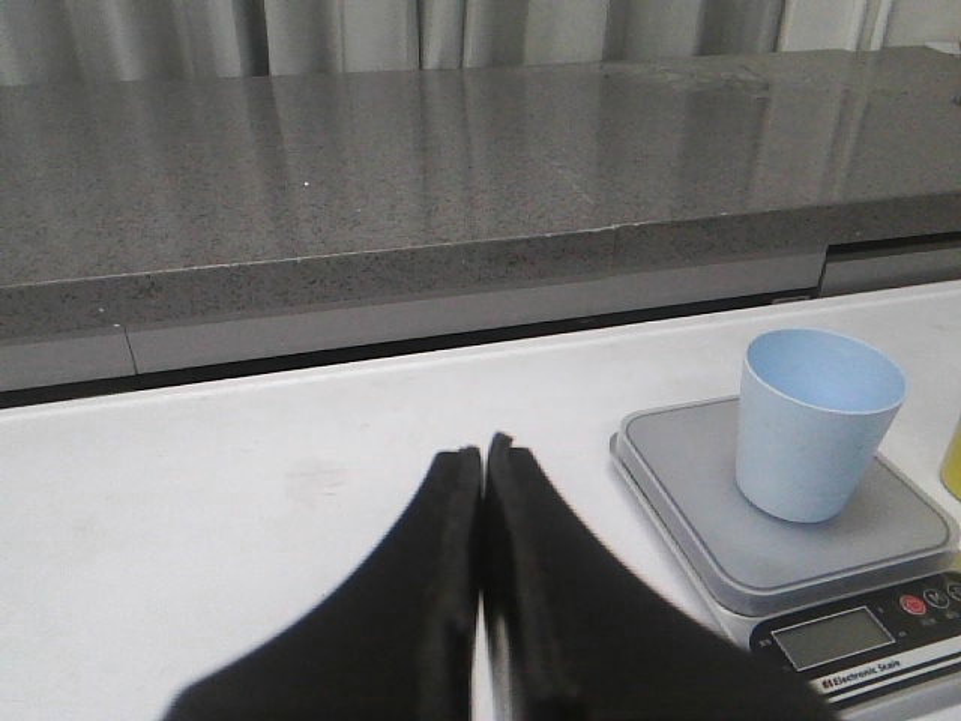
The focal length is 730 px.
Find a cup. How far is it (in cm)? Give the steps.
Location: (799, 476)
Opposite edges: (758, 507), (844, 335)
Apparent size = √((844 - 758)² + (507 - 335)²) = 192 px
Physical size ≈ 10.1 cm
Distance = focal length · physical size / apparent size = 730 · 10.1 / 192 = 38.4 cm
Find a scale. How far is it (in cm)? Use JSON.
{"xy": [846, 600], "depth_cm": 36.8}
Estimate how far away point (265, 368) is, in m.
0.574
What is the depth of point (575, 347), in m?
0.605
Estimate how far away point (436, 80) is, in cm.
103.4
